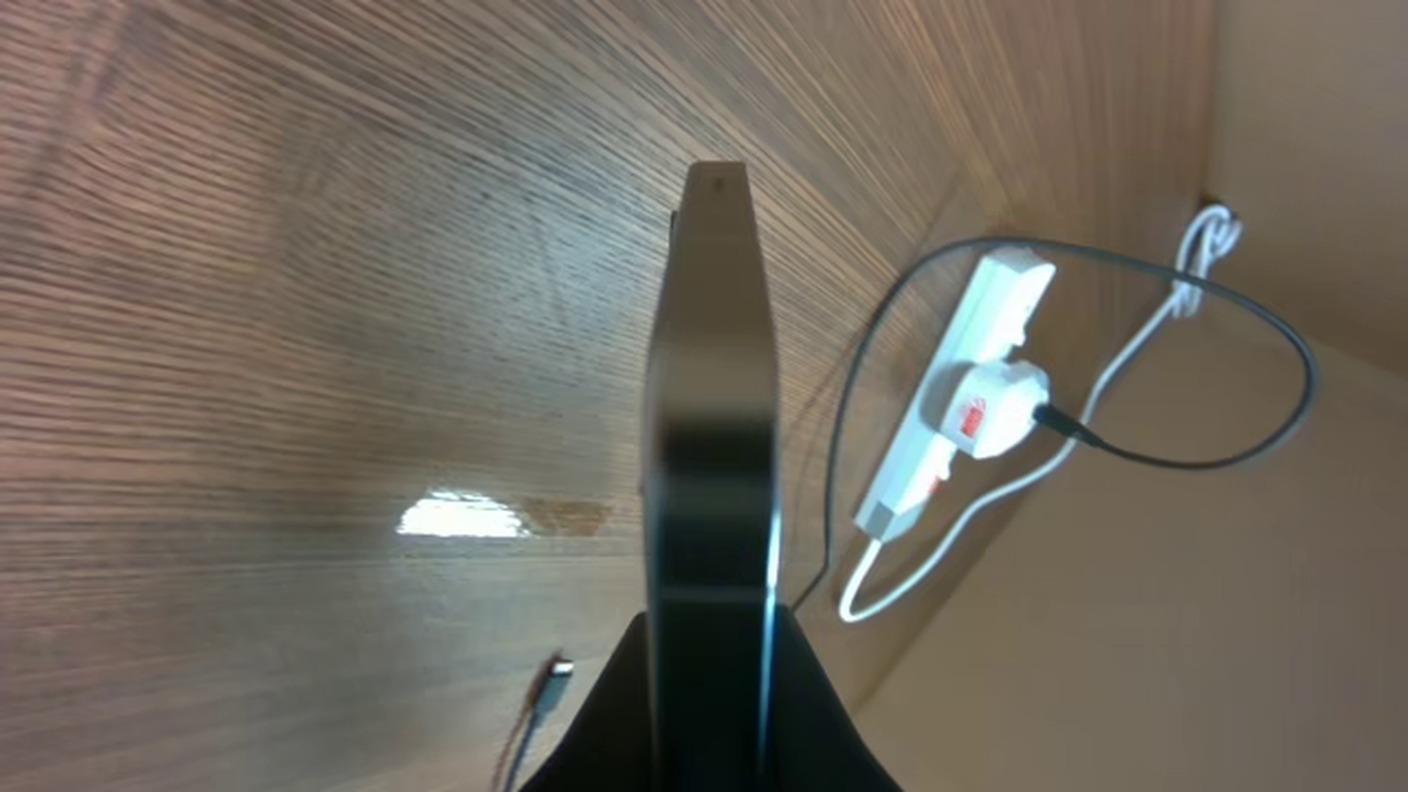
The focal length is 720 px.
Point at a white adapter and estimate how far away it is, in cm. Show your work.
Pixel: (975, 399)
Endpoints: (922, 380), (1029, 433)
Apparent size = √((1029 - 922)² + (433 - 380)²) = 119 px
Actual size ≈ 6.7 cm
Distance = focal length · actual size / apparent size = 720 · 6.7 / 119 = 40.5 cm
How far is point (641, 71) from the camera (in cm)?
18.5
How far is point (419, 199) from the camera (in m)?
0.164
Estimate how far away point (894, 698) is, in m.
0.955
